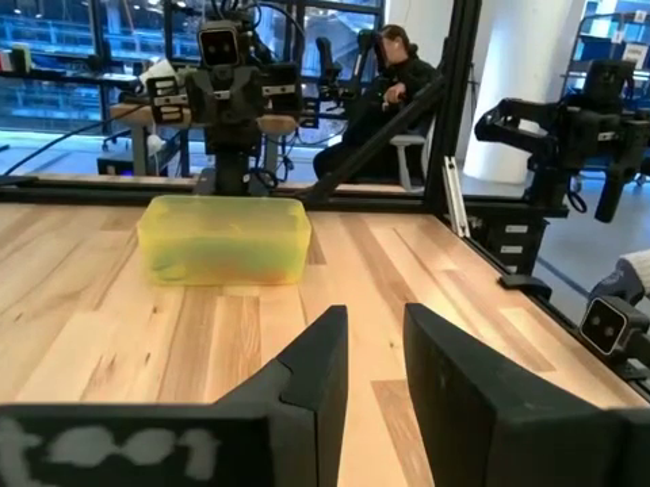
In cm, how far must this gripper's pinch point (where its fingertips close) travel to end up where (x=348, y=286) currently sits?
41.2

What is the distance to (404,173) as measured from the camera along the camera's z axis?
232.8 cm

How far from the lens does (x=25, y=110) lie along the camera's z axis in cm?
411.1

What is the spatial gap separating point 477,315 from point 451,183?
326mm

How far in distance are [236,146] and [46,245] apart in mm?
294

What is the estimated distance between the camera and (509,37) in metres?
3.79

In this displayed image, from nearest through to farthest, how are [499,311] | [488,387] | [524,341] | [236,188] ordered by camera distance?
1. [488,387]
2. [524,341]
3. [499,311]
4. [236,188]

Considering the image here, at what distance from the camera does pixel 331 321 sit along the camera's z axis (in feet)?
0.30

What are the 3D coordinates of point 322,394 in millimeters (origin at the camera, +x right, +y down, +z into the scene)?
(0, 22, 64)

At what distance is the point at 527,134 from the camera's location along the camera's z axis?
83.9 centimetres

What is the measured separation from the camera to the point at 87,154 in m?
3.79

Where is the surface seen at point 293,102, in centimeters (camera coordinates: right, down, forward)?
(-4.1, -18.2, 56.9)

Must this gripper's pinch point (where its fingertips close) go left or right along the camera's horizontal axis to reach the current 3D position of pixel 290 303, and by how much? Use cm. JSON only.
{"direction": "left", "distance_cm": 5.1}

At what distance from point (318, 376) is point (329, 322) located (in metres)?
0.02

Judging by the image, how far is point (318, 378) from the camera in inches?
2.70

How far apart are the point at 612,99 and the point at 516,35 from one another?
3582 mm

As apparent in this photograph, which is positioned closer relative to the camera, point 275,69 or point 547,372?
point 547,372

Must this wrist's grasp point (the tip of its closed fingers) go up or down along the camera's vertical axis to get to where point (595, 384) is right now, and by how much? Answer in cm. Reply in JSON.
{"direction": "down", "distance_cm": 10.6}

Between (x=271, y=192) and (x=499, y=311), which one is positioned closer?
(x=499, y=311)

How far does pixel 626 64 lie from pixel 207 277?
75.3 cm

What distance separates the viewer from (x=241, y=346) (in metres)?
0.40

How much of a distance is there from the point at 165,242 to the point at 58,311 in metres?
0.12

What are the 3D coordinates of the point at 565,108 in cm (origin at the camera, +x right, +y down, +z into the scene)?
(43.7, -24.5, 78.0)

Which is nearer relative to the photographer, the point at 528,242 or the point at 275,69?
the point at 275,69

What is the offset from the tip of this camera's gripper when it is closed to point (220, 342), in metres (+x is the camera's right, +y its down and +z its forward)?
(-0.108, 0.070, 0.290)

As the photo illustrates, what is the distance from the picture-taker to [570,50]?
383.6 cm

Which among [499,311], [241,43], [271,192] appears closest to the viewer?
[499,311]
